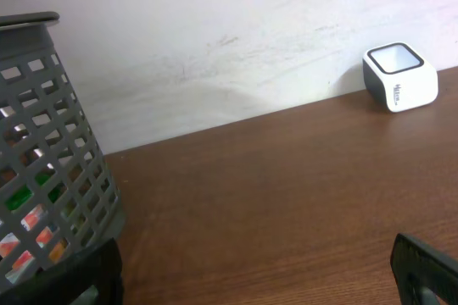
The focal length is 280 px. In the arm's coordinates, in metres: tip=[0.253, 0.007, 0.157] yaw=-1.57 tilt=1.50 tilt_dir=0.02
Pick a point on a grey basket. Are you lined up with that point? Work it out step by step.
Grey basket: at (41, 142)
Where the gripper would land if it went straight down: below the image
Gap right in the image ≈ -0.224 m
Gap up in the image ≈ 0.178 m
Image right, in the arm's axes = (cos(yaw), sin(yaw)) = (cos(-1.57), sin(-1.57)) = (0.001, -1.000)
Image up, in the arm's axes = (-sin(yaw), cos(yaw)) = (1.000, 0.001)
Move = gap right · image right + gap up · image up = -0.224 · (0.001, -1.000) + 0.178 · (1.000, 0.001) = (0.178, 0.224) m
Target = tip + move = (0.253, 0.007) + (0.178, 0.224) = (0.431, 0.231) m
Distance to move = √(0.178² + 0.224²) = 0.286 m
Lined up (within 0.02 m)? 0.286 ≥ 0.02, so no
